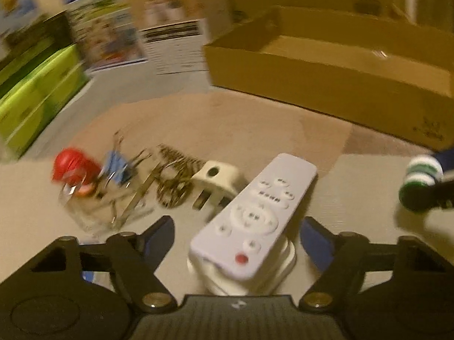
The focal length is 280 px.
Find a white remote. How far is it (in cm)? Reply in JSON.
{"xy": [238, 240], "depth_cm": 14.6}
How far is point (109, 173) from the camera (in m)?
0.276
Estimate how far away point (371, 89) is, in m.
0.244
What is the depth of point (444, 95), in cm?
19.5
